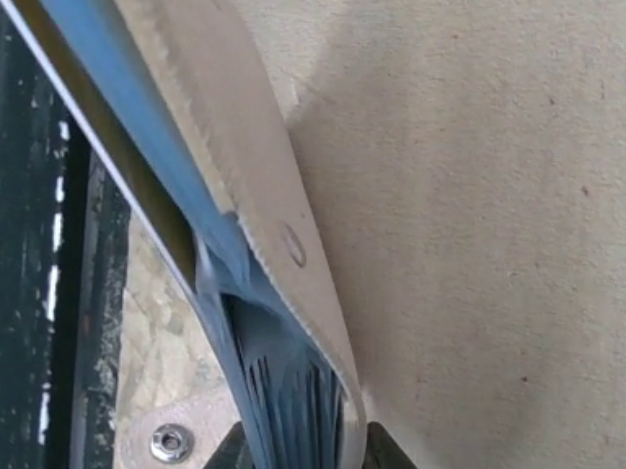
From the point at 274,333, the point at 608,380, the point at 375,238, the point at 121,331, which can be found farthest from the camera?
the point at 121,331

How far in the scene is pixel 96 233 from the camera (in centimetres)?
24.3

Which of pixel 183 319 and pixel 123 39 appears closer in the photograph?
pixel 123 39

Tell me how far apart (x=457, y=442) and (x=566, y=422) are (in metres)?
0.025

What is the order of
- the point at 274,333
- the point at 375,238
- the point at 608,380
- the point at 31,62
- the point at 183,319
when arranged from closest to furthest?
the point at 274,333
the point at 608,380
the point at 375,238
the point at 183,319
the point at 31,62

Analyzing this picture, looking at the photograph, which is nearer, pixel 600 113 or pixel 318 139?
pixel 600 113

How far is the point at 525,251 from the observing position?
0.147 meters

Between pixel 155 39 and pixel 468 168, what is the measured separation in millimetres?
90

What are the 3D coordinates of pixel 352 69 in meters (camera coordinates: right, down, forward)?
(0.010, -0.040, 0.177)

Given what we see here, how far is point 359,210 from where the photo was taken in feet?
0.568

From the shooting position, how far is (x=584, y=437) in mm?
137

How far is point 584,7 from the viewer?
0.468ft

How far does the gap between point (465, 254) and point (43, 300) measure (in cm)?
16.3

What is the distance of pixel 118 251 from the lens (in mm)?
235

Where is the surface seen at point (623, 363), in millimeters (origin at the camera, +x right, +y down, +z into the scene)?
(60, 25, 133)

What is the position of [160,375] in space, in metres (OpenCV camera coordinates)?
(-0.047, 0.044, 0.217)

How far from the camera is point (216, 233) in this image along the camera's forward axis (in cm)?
9.5

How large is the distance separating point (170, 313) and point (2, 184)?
0.101m

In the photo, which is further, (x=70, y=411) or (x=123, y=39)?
(x=70, y=411)

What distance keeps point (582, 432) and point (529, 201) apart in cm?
4.8

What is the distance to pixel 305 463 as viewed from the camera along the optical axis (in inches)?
4.63

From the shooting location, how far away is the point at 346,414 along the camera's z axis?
0.117 meters

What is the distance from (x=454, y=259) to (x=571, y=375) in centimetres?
3.5
